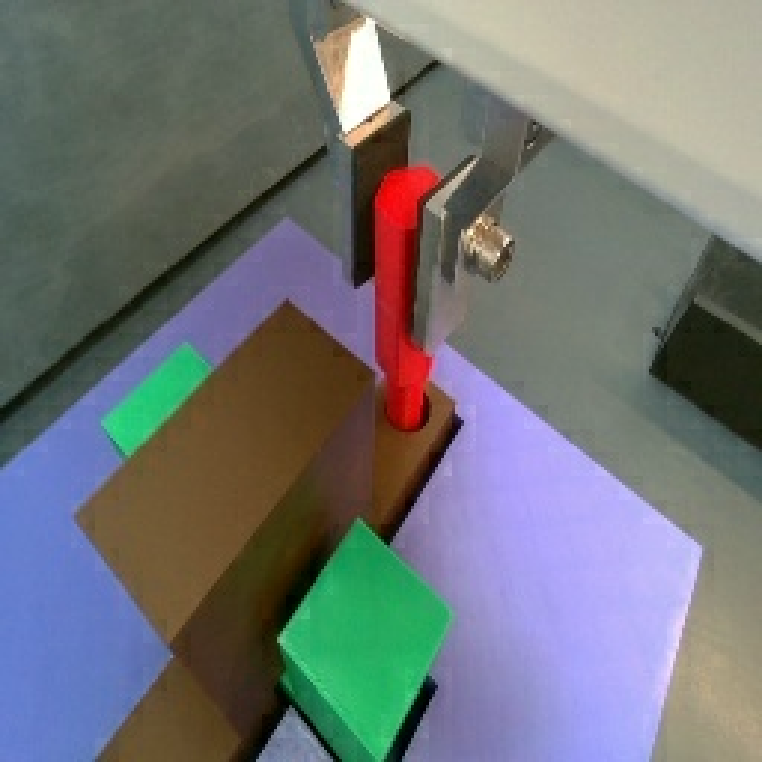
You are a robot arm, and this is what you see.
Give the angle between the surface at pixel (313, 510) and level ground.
87 degrees

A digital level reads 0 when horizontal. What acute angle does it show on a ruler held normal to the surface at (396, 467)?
89 degrees

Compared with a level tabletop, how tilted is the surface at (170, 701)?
4 degrees

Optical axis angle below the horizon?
51 degrees

